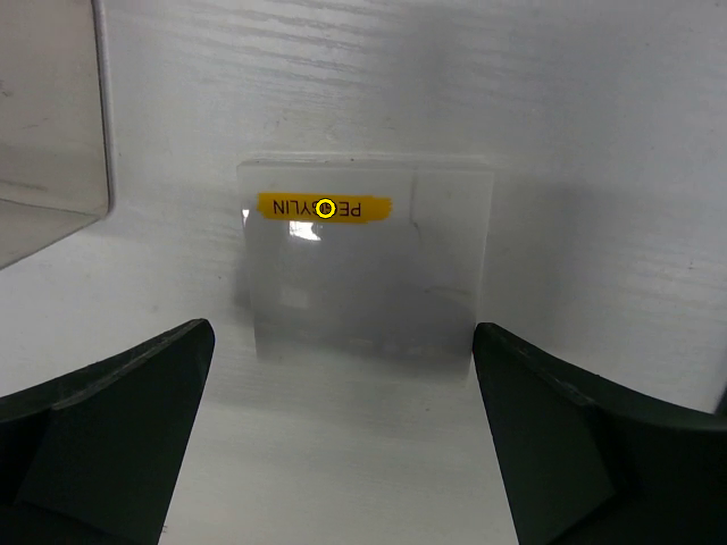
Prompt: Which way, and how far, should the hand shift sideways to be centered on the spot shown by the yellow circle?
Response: 0.5 centimeters to the left.

